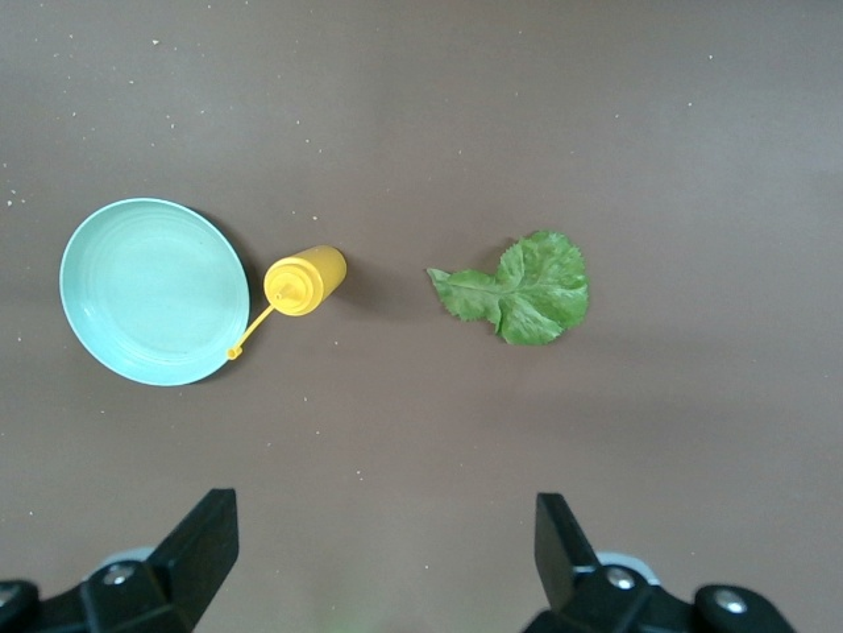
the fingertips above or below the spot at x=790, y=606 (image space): above
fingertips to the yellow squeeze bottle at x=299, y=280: 26.3 centimeters
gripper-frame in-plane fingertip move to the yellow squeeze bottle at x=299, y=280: left by 8.4 centimeters, up by 6.2 centimeters
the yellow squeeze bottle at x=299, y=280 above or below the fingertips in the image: above
